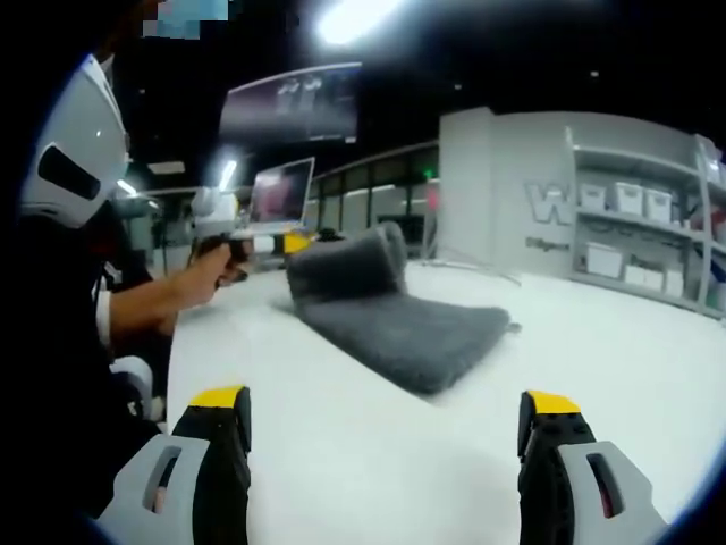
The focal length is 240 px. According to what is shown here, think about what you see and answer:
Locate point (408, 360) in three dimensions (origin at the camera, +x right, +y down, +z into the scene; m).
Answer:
(0.027, 0.068, 0.196)

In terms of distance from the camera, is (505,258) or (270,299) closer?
(270,299)

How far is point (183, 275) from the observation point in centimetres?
25.0

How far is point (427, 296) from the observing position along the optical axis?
1.655 feet

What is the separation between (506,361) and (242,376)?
0.275 metres

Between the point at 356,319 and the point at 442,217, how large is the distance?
3.144 metres

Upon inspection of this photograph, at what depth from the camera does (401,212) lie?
4.023 metres

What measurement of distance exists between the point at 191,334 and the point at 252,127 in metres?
0.811

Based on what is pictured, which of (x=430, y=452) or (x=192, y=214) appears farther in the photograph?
(x=192, y=214)

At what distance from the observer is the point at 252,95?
0.641m

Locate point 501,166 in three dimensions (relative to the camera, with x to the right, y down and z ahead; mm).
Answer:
(1520, -1402, 2411)

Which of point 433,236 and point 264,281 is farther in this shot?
point 433,236

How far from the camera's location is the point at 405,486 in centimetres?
9.6

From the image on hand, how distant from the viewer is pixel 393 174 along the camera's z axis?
4045 mm

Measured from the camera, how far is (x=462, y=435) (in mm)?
134

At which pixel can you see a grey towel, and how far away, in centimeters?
(391, 318), 28.9 centimeters

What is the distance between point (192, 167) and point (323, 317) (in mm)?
5387

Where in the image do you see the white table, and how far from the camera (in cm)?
(374, 454), 12.0 cm

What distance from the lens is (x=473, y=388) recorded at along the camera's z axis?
0.189 metres
